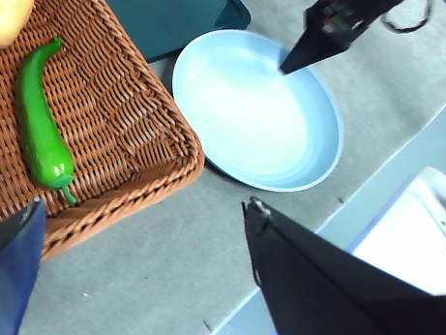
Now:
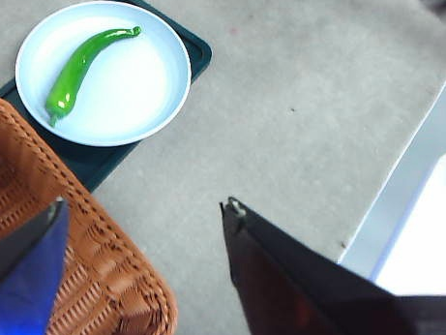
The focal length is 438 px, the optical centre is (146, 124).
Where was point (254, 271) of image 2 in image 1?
on the gripper
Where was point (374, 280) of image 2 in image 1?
[361, 239]
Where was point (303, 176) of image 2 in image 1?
[314, 135]
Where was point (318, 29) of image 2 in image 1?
hidden
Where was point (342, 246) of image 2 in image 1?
[339, 201]
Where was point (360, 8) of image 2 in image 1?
[376, 39]
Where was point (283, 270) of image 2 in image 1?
on the gripper
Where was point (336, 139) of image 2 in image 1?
[345, 120]
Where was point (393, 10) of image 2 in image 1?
[401, 51]
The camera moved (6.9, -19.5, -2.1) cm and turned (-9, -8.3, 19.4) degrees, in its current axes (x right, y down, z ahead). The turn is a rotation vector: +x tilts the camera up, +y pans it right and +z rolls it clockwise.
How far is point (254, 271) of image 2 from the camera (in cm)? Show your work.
Match in image 1: it moves with the camera, so can't triangulate
Depth by eye ~ 10.4 cm
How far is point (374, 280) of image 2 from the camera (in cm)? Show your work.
Match in image 1: (361, 239)
Lens distortion: small
Without the rotation = (361, 239) rotated by (9, 8.3, -19.4) degrees = (458, 82)
Parallax in y = 82 - 280 = -198 px
Pixels from centre = 82 - 124 = -42 px
Depth = (focal length * move down - pixels from centre * move ahead) / parallax = (438 * (-19.5) - (-42) * (-2.1)) / (-198) = (-8541 - 88.2) / (-198) = -8629.2 / (-198) = 43.6 cm
